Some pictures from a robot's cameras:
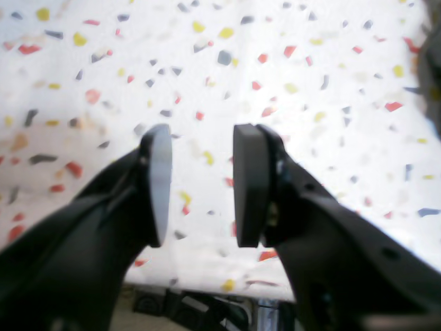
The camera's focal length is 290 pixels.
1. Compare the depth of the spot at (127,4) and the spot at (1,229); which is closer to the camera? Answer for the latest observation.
spot at (1,229)
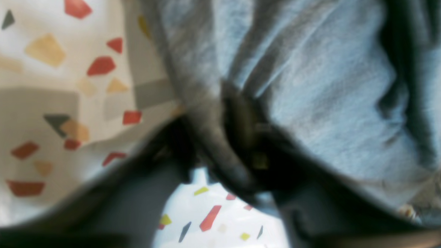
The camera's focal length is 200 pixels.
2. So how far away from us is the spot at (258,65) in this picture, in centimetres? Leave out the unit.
11.1
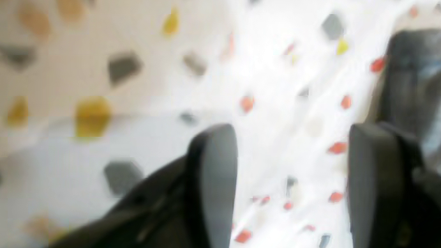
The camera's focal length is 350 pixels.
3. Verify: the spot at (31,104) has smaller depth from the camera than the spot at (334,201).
Yes
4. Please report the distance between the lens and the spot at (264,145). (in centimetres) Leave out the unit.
16.1
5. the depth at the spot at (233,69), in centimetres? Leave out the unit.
15.2
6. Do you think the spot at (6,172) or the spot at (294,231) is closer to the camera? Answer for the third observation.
spot at (6,172)
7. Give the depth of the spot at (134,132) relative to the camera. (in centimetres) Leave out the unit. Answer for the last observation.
14.3
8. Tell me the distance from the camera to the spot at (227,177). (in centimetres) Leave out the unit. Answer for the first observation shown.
22.8
